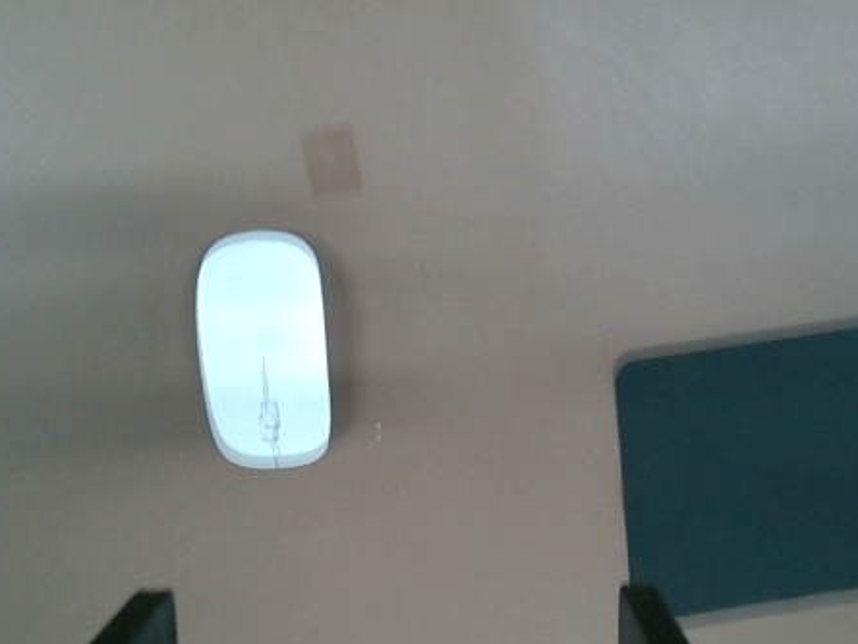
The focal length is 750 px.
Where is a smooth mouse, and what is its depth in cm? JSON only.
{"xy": [265, 347], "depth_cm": 35.7}
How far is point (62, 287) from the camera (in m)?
0.353
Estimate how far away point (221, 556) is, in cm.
39.4
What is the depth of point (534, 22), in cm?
33.8
